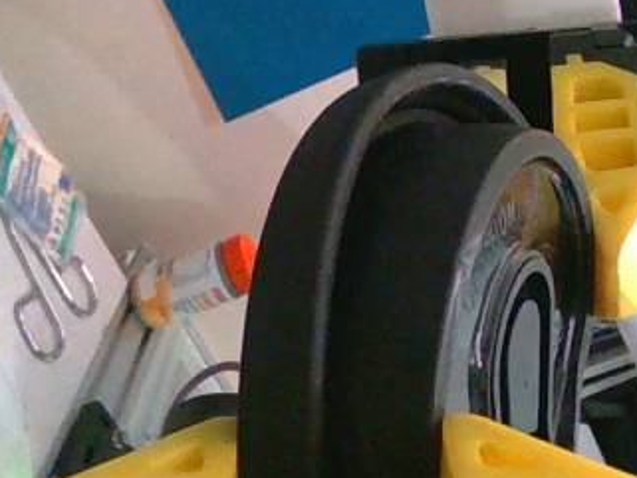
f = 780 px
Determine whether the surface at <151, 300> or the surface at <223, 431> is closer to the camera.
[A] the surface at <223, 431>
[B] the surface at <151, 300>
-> A
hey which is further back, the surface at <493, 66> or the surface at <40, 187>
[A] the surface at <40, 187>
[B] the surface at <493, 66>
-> A
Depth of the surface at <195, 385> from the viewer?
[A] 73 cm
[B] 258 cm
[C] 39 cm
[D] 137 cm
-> A
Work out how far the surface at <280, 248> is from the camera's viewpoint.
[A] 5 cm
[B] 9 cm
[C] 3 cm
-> B
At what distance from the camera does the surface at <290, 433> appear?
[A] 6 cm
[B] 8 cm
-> B
